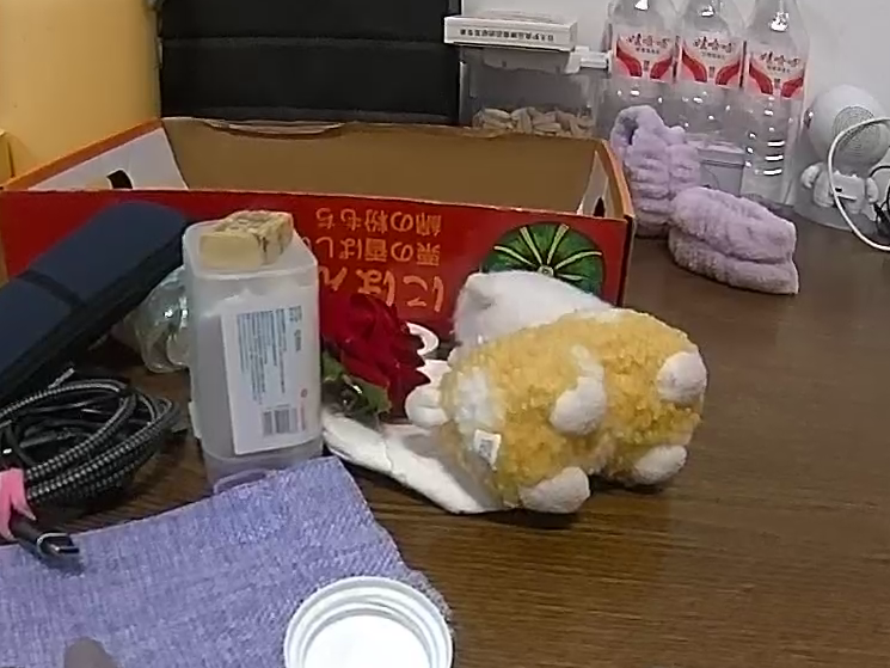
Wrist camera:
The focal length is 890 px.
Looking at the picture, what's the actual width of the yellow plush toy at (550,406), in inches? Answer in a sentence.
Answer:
From the image, the width of the yellow plush toy at (550,406) is estimated at 2.3 inches.
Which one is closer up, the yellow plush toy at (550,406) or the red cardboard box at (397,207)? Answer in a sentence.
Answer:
Of the red cardboard box at (397,207) and the yellow plush toy at (550,406), the one nearer the lens is the yellow plush toy.
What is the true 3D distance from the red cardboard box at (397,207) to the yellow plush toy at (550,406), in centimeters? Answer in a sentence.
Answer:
A string stretched from the red cardboard box at (397,207) to the yellow plush toy at (550,406) would measure 16.6 centimeters.
